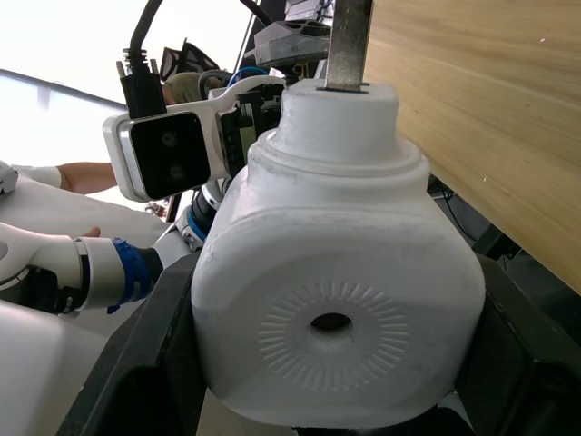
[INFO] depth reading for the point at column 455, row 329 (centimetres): 6.8
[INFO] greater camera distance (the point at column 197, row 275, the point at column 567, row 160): point at column 567, row 160
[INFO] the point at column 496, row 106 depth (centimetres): 34.2
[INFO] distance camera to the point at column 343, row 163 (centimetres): 6.3
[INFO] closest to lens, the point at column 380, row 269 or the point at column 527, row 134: point at column 380, row 269
